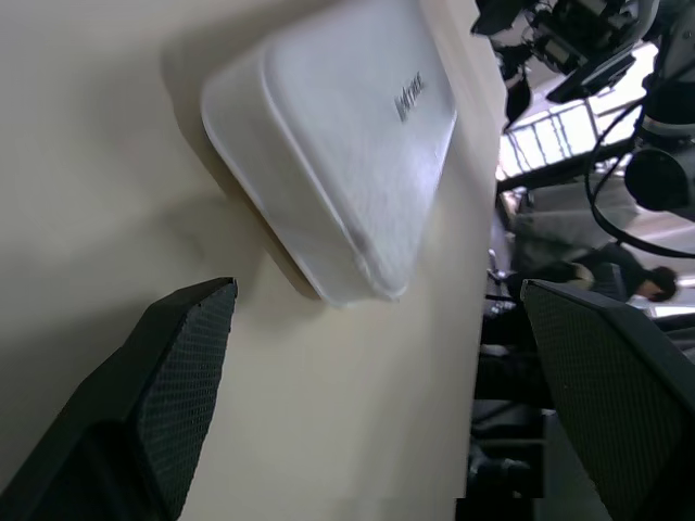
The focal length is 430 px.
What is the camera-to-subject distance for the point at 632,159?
373mm

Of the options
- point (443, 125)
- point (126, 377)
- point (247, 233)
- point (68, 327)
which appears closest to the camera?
point (126, 377)

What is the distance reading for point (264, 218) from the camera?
12.8 cm

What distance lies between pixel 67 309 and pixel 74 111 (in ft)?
0.141

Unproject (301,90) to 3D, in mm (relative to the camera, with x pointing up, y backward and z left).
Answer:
(43, -106, 11)

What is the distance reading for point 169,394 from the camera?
0.066 meters

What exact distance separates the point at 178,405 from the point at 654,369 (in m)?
0.073

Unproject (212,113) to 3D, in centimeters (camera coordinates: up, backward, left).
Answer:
(3.8, -11.0, 3.5)

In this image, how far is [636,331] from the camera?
0.224ft

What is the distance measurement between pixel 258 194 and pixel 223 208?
1.0cm

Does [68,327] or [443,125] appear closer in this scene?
[68,327]

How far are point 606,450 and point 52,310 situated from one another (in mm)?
103

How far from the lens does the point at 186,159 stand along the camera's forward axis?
111 mm

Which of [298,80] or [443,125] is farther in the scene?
[443,125]

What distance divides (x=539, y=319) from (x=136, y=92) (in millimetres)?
110

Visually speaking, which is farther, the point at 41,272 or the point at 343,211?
the point at 343,211

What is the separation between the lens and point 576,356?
79mm

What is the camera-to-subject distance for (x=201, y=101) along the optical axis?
0.112 metres

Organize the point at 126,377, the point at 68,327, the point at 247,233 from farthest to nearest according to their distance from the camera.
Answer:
the point at 247,233 > the point at 68,327 > the point at 126,377

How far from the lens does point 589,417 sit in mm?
75

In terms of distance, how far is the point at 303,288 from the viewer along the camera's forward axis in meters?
0.139

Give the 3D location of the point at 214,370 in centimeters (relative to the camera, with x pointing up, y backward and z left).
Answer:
(-2.2, -8.6, 2.7)

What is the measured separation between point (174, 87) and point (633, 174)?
1.313 ft
